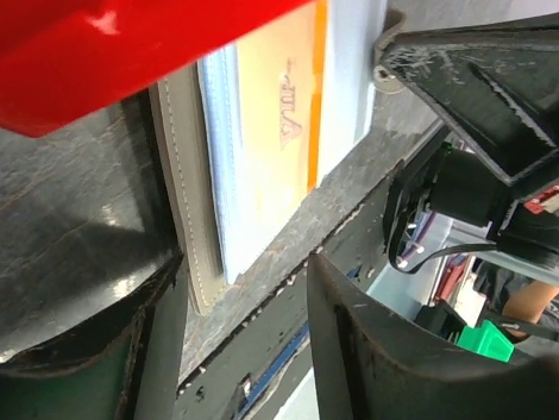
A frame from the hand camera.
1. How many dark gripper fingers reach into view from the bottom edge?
Two dark gripper fingers reach in from the bottom edge.
2. Which is further into the scene, the spot at [163, 4] or the surface at [476, 38]?
Farther: the surface at [476, 38]
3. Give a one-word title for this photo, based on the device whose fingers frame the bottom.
Gripper
4. From the camera's viewpoint, is the surface at [136, 104] closer in than the surface at [170, 206]? (Y/N)
Y
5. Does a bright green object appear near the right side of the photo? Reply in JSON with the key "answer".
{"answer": "yes"}
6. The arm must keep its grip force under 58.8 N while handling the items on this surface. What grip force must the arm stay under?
The arm must stay under 58.8 N of grip force.
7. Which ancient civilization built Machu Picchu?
The Inca civilization built Machu Picchu.
8. Pick the farther one: the surface at [450, 207] or the surface at [30, 157].
The surface at [450, 207] is further away.
